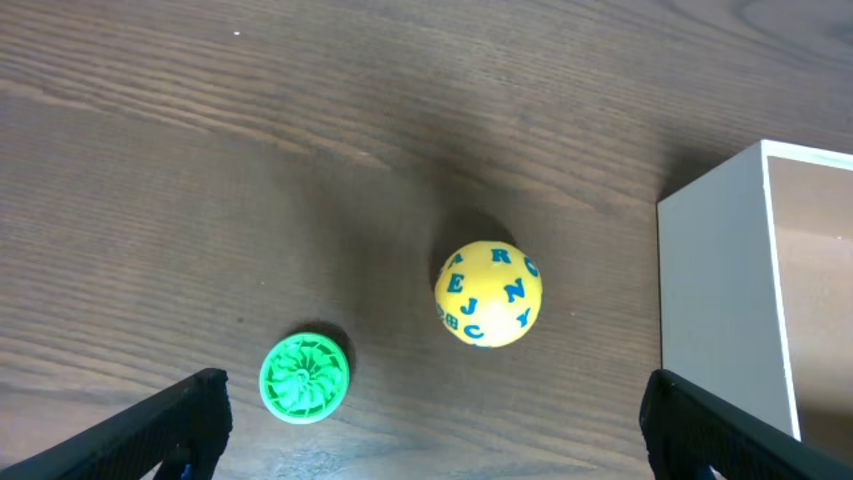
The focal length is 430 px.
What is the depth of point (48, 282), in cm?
27.8
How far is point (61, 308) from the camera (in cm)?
27.4
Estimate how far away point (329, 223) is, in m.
0.310
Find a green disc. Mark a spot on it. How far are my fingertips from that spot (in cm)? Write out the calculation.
Where the fingertips would meet: pixel (424, 394), depth ≈ 9.5 cm
Green disc: pixel (303, 379), depth ≈ 25.5 cm
Ahead = object depth - fingertip depth = 25.5 - 9.5 = 16.0 cm
Right of the fingertips ≈ -7.3 cm
Down from the fingertips ≈ 4.8 cm
Distance = √(ahead² + right² + down²) = √(16.0² + (-7.3)² + 4.8²) = 18.2 cm
